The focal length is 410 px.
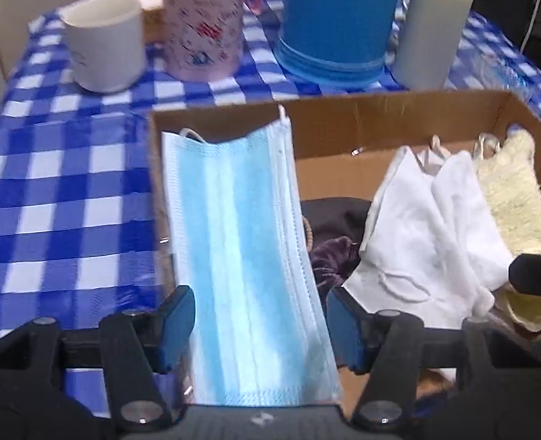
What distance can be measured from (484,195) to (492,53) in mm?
451

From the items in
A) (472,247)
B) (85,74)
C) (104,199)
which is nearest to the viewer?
(472,247)

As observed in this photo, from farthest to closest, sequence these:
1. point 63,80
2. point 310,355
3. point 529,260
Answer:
point 63,80, point 310,355, point 529,260

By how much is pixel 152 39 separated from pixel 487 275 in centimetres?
41.8

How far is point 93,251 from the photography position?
0.263 metres

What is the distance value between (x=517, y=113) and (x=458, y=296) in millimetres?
234

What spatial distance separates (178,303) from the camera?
4.93 inches

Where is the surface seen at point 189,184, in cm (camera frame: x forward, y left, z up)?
(24.5, 4.9, 2.1)

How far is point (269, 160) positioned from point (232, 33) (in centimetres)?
19.6

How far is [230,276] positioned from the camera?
0.227 m

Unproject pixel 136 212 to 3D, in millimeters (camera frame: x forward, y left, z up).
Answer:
(287, 97, 5)

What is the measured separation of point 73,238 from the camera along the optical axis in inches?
10.53

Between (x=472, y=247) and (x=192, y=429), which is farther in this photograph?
(x=472, y=247)

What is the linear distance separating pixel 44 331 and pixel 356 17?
39.0 centimetres

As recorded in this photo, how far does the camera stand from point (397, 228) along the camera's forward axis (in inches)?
8.51

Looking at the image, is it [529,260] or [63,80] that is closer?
[529,260]

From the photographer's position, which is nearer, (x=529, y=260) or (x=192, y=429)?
(x=192, y=429)

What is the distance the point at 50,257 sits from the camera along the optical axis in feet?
0.840

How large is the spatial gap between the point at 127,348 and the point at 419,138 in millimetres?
334

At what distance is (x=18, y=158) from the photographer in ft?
0.993

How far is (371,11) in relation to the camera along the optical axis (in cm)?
36.5

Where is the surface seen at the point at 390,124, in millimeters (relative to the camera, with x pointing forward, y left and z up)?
(329, -102, 80)

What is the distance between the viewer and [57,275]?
24.8cm
